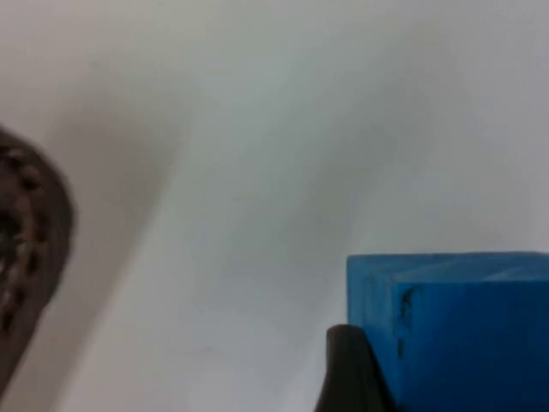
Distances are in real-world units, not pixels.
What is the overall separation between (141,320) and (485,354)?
271mm

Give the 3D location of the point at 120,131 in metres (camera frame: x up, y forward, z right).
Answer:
(0.059, 0.347, -0.101)

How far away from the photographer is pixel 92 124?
0.348 m

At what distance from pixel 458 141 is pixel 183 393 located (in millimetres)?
235

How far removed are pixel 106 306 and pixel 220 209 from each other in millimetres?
93

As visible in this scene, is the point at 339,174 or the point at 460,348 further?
the point at 339,174

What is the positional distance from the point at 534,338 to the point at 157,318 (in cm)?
27.0

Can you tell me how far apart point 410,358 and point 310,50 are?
0.303 meters

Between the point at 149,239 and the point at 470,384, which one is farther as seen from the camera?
the point at 149,239

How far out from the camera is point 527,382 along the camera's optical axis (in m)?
0.083

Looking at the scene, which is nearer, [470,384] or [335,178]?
[470,384]

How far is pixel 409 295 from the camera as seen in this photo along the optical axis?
0.281 feet

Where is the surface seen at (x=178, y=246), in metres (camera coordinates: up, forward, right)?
(-0.016, 0.333, -0.060)

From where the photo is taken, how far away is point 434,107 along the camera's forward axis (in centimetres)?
34.5

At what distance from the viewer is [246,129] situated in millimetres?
345

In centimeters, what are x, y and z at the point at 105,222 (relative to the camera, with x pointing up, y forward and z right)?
(-0.1, 33.6, -10.8)

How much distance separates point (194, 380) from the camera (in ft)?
1.046

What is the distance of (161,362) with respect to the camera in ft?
1.053

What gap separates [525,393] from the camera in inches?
3.26

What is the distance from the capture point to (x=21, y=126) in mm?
348

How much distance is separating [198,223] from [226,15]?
0.475ft
